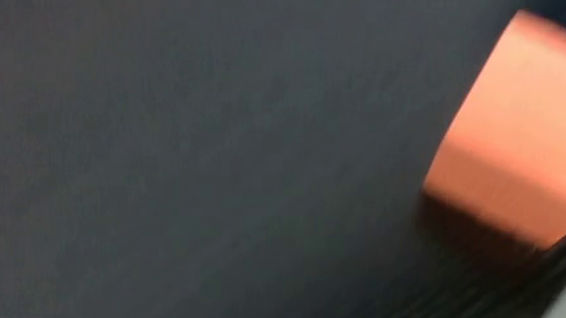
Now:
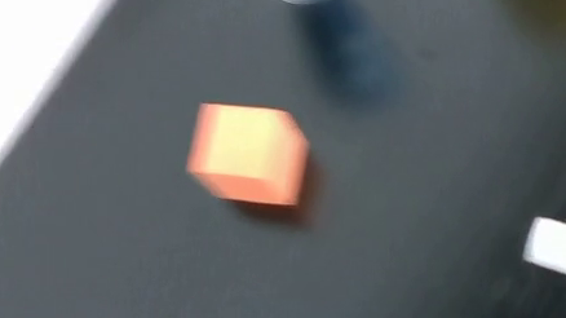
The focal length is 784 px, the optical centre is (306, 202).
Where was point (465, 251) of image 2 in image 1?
out of view
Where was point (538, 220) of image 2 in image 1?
out of view
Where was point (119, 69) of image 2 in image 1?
out of view
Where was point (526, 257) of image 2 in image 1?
out of view
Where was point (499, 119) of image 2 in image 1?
out of view
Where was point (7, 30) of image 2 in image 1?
out of view
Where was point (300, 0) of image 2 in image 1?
out of view
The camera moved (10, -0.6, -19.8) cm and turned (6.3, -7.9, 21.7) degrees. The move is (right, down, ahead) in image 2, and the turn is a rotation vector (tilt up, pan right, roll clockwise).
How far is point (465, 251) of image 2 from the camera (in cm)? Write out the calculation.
Match in image 1: out of view, so can't triangulate
Depth by eye ≈ 37.3 cm
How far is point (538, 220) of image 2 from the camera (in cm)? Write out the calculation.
Match in image 1: out of view, so can't triangulate
Depth by eye ≈ 36.1 cm
